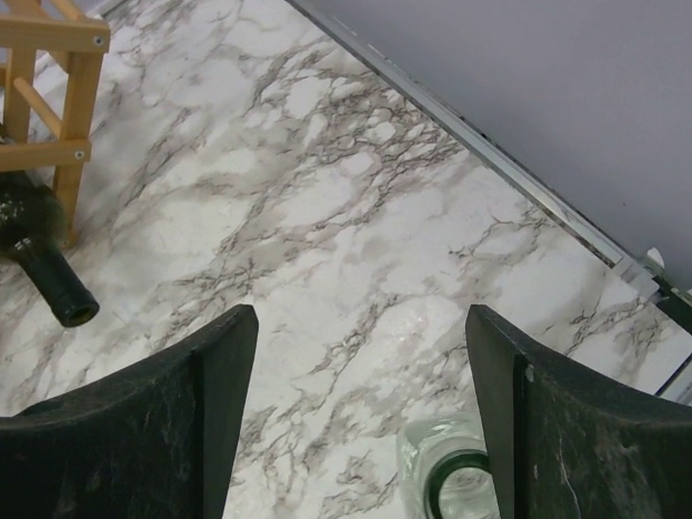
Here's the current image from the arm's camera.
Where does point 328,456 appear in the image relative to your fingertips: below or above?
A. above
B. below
B.
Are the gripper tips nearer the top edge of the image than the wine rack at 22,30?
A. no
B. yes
A.
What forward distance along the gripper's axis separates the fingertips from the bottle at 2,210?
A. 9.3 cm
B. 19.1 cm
B.
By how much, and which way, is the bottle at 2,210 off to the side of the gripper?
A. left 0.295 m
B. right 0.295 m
A.
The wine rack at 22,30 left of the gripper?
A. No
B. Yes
B.
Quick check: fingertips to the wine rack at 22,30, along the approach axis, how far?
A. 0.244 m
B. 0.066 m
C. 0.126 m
A.
